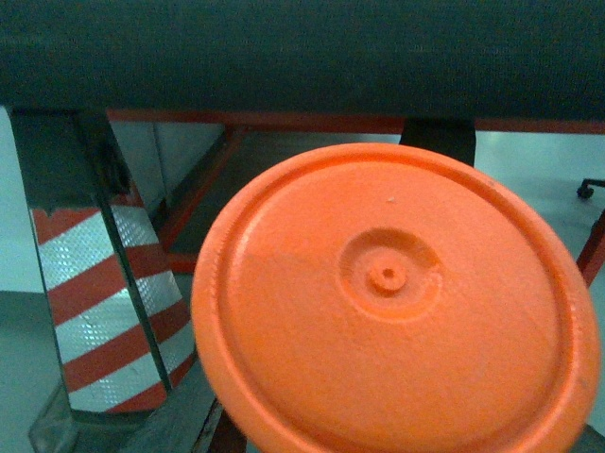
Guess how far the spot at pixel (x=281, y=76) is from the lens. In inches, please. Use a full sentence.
From the lens, the spot at pixel (x=281, y=76) is about 8.7 in away.
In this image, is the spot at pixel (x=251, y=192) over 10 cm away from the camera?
no
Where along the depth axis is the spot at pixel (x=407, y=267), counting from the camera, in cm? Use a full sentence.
The spot at pixel (x=407, y=267) is at a depth of 6.5 cm.
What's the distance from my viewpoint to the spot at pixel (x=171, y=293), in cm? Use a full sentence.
The spot at pixel (x=171, y=293) lies at roughly 72.7 cm from the camera.
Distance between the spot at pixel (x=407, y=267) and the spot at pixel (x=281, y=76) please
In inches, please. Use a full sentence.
As the crow flies, the spot at pixel (x=407, y=267) to the spot at pixel (x=281, y=76) is 7.4 in.
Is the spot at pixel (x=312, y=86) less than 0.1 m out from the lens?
no
